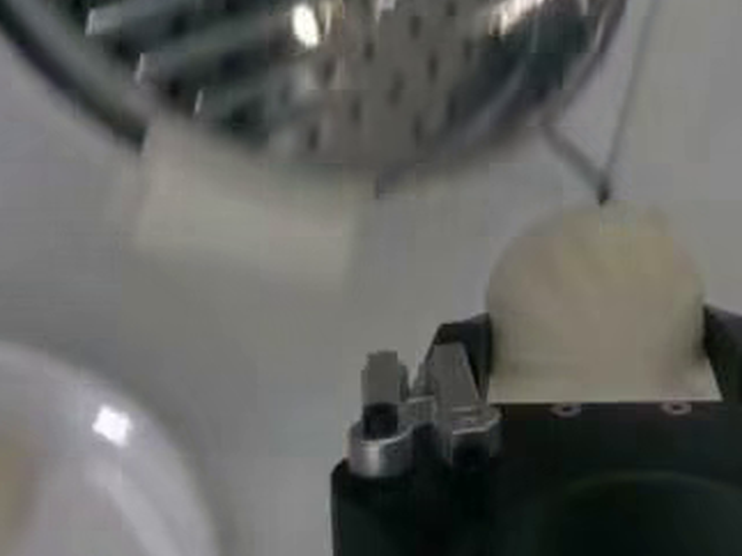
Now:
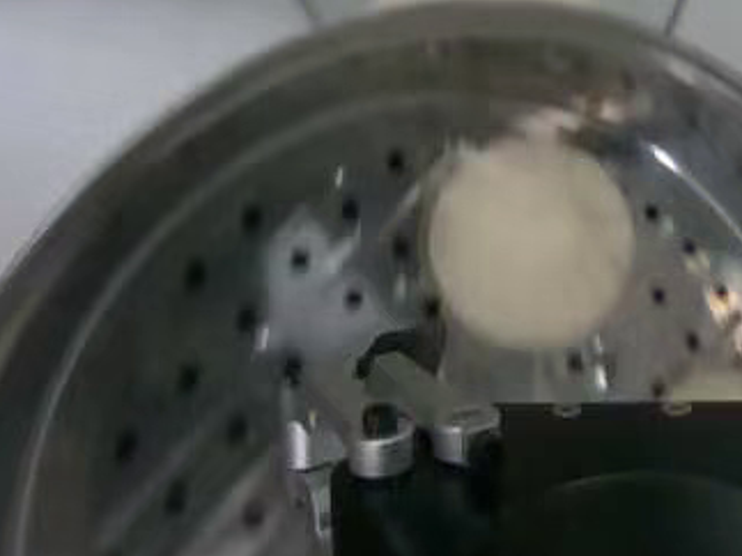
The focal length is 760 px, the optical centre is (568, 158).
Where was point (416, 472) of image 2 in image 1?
on the gripper
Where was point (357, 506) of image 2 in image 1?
on the gripper
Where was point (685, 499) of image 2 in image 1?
on the gripper
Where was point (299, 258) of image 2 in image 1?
out of view
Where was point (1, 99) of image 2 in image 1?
out of view
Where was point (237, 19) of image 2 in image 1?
out of view
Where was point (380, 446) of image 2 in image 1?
on the gripper
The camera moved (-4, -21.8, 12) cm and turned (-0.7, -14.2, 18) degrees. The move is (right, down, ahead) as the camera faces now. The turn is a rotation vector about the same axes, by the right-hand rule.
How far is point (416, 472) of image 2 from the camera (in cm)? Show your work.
Same point in image 1: it moves with the camera, so can't triangulate
Depth: about 14.6 cm
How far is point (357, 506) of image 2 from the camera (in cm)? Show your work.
Same point in image 1: it moves with the camera, so can't triangulate
Depth: about 13.9 cm
